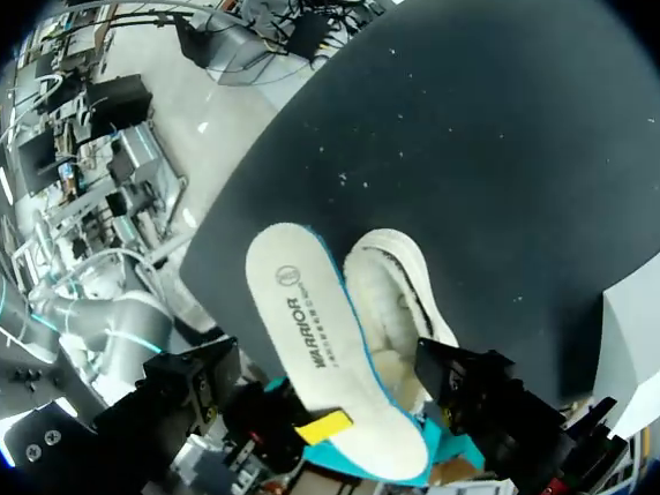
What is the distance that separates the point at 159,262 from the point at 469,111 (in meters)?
1.399

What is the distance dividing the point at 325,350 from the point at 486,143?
0.208m

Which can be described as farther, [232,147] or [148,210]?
[148,210]

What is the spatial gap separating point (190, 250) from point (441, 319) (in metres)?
0.493

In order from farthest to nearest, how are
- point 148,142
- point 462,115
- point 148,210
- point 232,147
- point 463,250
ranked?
point 148,210 → point 148,142 → point 232,147 → point 463,250 → point 462,115

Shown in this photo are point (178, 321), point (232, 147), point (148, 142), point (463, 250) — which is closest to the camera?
point (463, 250)

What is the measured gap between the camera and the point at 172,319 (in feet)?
0.980

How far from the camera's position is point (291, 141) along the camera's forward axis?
0.249 m

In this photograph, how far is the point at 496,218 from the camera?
0.193 meters

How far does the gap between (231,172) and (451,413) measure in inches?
56.94

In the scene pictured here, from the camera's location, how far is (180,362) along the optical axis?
0.065m

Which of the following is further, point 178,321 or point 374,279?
point 178,321

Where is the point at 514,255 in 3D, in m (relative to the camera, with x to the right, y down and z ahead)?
(0.189, 0.006, 0.199)

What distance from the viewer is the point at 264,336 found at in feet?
1.631

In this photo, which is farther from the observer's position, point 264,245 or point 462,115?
point 462,115

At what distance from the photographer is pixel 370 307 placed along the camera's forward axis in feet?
0.819

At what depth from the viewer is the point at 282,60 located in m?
0.747

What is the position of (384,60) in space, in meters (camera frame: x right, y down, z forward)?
(0.049, -0.167, 0.166)

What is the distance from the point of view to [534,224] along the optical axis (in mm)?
174

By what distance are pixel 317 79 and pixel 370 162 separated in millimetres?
102

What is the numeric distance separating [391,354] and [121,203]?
239.2cm

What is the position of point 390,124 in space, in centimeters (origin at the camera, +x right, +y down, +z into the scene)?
(5.5, -11.3, 19.7)

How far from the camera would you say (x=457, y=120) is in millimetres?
169
